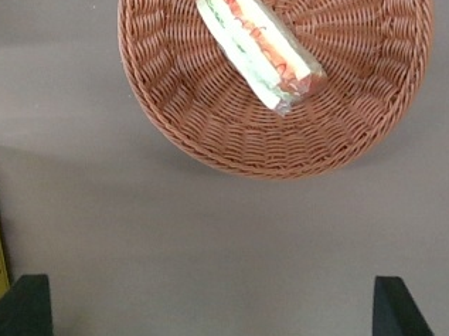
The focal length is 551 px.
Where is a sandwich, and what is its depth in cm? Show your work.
Location: (257, 42)
Edge pixels: (229, 62), (277, 18)
Apparent size = sqrt((277 - 229)**2 + (62 - 18)**2) = 65 px
True size ~ 5.6 cm
Distance from the camera = focal length * true size / apparent size = 551 * 5.6 / 65 = 47.5 cm
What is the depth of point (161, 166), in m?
0.614
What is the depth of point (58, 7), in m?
0.569
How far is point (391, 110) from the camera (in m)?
0.524
